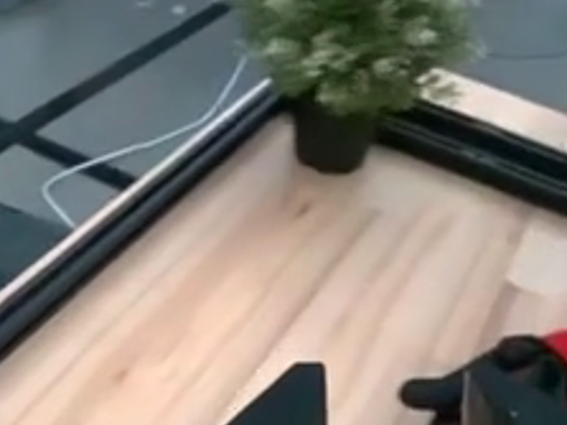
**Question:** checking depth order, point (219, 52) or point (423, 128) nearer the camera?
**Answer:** Point (423, 128).

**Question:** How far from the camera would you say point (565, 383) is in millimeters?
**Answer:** About 469 millimeters.

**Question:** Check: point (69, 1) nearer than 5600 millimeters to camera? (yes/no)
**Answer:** Yes.

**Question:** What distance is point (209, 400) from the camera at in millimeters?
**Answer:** About 493 millimeters.

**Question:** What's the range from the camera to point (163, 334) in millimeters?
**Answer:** About 532 millimeters.

